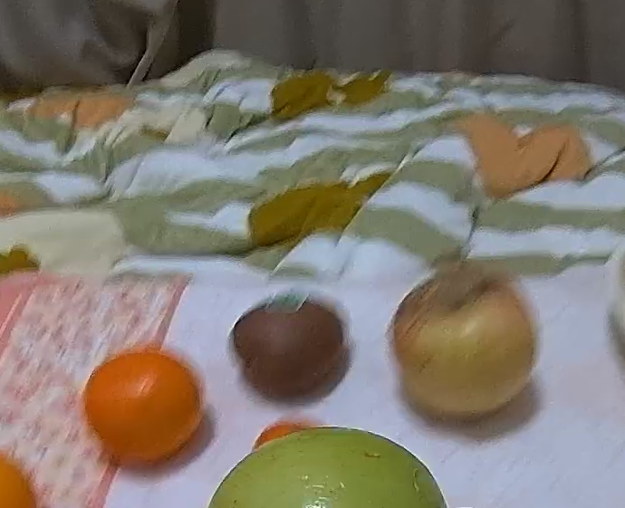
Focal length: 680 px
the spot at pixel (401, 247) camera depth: 28.7 inches.
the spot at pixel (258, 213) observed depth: 34.0 inches.
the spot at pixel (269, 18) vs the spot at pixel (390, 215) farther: The spot at pixel (269, 18).
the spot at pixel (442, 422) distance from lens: 12.6 inches.
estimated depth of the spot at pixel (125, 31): 54.7 inches.
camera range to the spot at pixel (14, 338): 15.9 inches.
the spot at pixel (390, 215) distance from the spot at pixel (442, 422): 18.5 inches.
